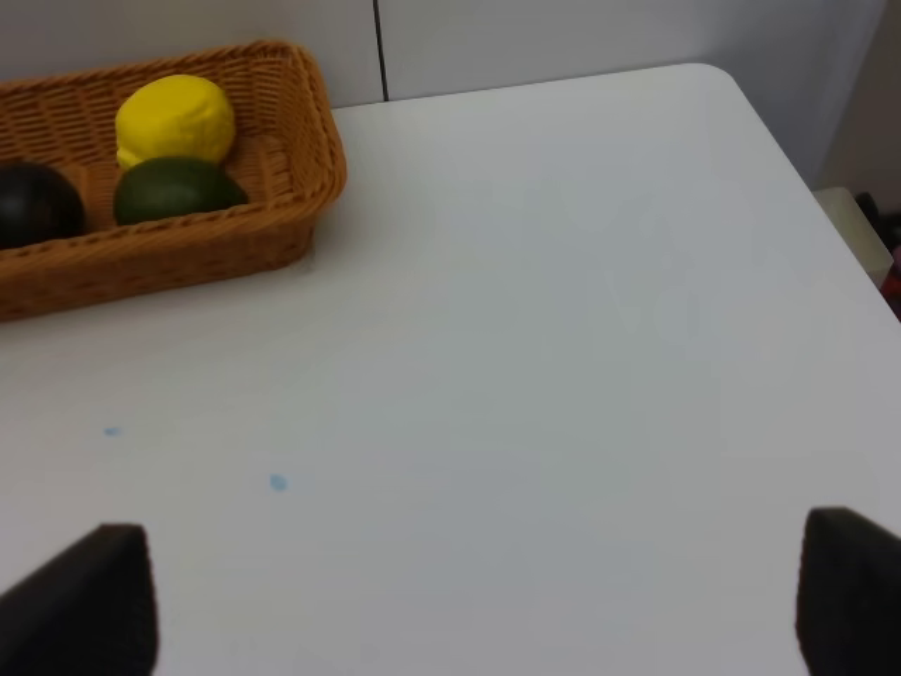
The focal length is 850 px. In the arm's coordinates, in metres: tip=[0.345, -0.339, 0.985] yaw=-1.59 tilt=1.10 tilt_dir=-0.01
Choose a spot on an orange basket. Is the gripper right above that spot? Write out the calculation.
Orange basket: pixel (283, 211)
Spot straight below the gripper: below the picture
Offset right in the picture ≈ -0.100 m
Offset up in the picture ≈ 0.305 m
Picture right, in the arm's axes = (cos(yaw), sin(yaw)) = (cos(-1.59), sin(-1.59)) = (-0.019, -1.000)
Picture up, in the arm's axes = (-sin(yaw), cos(yaw)) = (1.000, -0.019)
Move = offset right * picture right + offset up * picture up = -0.100 * (-0.019, -1.000) + 0.305 * (1.000, -0.019) = (0.307, 0.094) m
New position = tip + move = (0.345, -0.339) + (0.307, 0.094) = (0.652, -0.245) m
Distance to move = sqrt(0.307^2 + 0.094^2) = 0.321 m
Lined up (within 0.02 m)? 0.321 >= 0.02, so no
